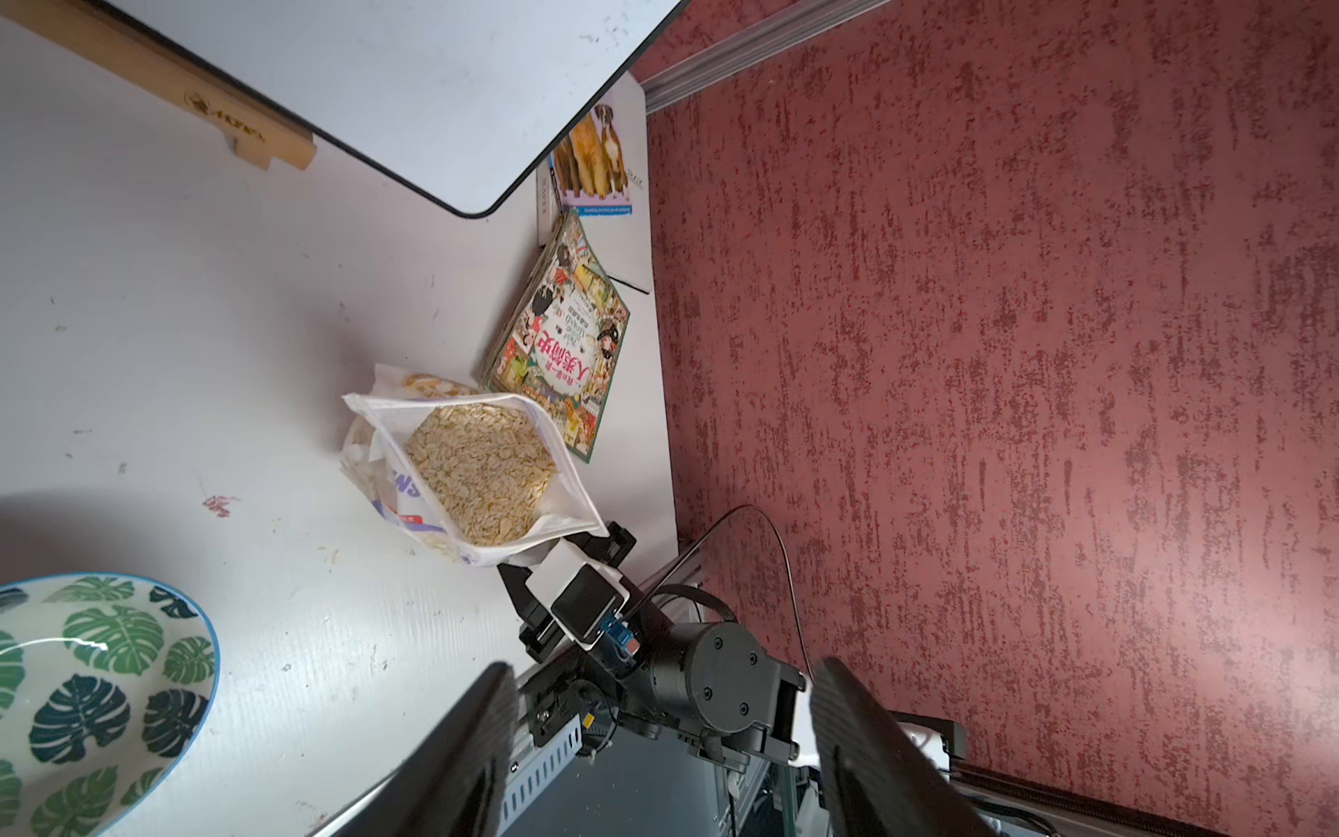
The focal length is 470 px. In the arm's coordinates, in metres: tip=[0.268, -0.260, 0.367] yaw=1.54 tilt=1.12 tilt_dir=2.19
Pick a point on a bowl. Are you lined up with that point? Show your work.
Bowl: pixel (109, 646)
Where the gripper would land if it went straight down: (152, 543)
Offset right in the picture ≈ -0.015 m
Offset up in the picture ≈ -0.048 m
Picture right, in the arm's axes = (cos(yaw), sin(yaw)) = (cos(1.54), sin(1.54)) = (0.031, 1.000)
Picture up, in the arm's axes = (-sin(yaw), cos(yaw)) = (-1.000, 0.031)
Move = offset right × picture right + offset up × picture up = -0.015 × (0.031, 1.000) + (-0.048) × (-1.000, 0.031) = (0.048, -0.016) m
New position = tip + move = (0.268, -0.260) + (0.048, -0.016) = (0.316, -0.276) m
Distance to move = √(0.048² + (-0.016)²) = 0.051 m
Lined up (within 0.02 m)? 0.051 ≥ 0.02, so no
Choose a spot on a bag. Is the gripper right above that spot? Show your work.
Bag: pixel (560, 513)
Where the gripper would land if it went straight down: (152, 543)
Offset right in the picture ≈ 0.144 m
Offset up in the picture ≈ 0.014 m
Picture right, in the arm's axes = (cos(yaw), sin(yaw)) = (cos(1.54), sin(1.54)) = (0.031, 1.000)
Picture up, in the arm's axes = (-sin(yaw), cos(yaw)) = (-1.000, 0.031)
Move = offset right × picture right + offset up × picture up = 0.144 × (0.031, 1.000) + 0.014 × (-1.000, 0.031) = (-0.010, 0.144) m
New position = tip + move = (0.268, -0.260) + (-0.010, 0.144) = (0.258, -0.116) m
Distance to move = √((-0.010)² + 0.144²) = 0.144 m
Lined up (within 0.02 m)? 0.144 ≥ 0.02, so no
